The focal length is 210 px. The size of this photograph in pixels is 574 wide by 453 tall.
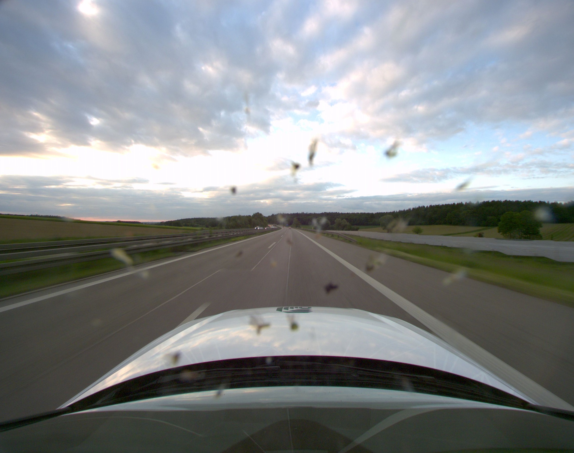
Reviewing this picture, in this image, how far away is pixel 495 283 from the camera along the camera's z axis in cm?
545

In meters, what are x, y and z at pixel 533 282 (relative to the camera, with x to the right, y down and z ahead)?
(6.48, 1.51, 5.74)

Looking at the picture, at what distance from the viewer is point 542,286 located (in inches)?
196

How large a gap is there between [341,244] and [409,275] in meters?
11.2

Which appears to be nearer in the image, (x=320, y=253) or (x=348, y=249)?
(x=320, y=253)

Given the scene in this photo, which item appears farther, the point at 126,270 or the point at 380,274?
the point at 126,270

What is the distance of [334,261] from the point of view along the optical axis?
9105mm

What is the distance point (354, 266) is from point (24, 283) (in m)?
9.72

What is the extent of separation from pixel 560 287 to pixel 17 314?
1131 cm

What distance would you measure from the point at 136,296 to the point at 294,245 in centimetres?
1264

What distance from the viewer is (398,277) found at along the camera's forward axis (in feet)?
20.5

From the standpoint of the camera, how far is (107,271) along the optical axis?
7781 mm

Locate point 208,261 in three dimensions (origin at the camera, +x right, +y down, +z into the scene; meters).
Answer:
(-3.79, 1.63, 9.91)

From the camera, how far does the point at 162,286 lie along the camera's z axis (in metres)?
5.60

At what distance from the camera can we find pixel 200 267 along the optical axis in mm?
8389

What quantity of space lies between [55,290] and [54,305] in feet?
5.07

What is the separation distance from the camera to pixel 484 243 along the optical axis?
205 ft

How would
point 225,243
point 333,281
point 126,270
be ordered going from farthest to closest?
point 225,243 → point 126,270 → point 333,281

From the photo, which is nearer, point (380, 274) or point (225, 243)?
point (380, 274)

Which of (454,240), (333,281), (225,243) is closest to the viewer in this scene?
(333,281)

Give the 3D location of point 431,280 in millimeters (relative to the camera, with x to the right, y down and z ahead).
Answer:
(3760, 1473, 5760)

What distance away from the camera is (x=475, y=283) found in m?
5.43

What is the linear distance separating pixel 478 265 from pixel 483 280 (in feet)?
11.0
